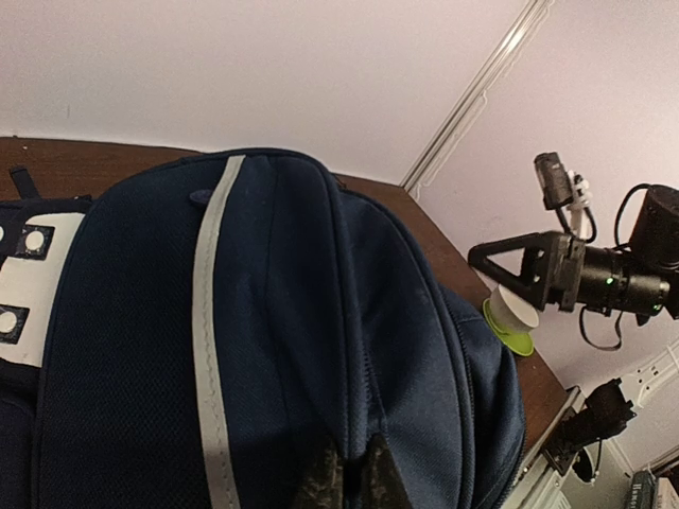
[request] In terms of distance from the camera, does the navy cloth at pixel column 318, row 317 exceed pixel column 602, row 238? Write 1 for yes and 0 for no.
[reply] 0
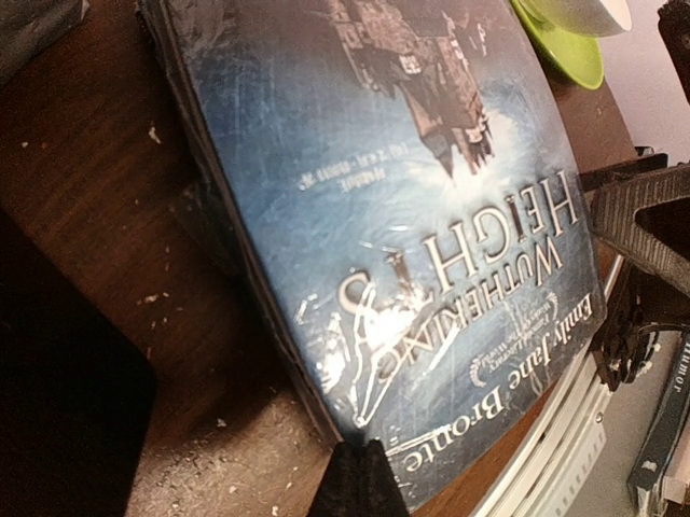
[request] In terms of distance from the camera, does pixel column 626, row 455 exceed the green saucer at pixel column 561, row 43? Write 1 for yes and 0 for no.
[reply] 1
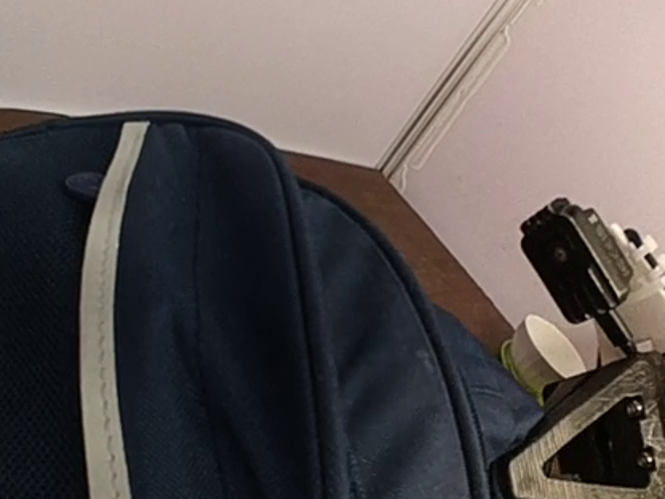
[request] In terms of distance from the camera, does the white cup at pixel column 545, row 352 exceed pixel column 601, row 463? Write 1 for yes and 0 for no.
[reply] 1
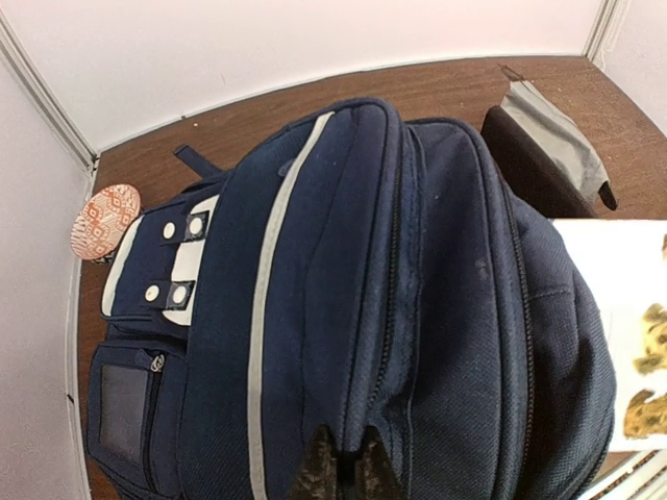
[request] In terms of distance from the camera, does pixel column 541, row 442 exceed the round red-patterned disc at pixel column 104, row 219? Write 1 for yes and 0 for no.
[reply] 0
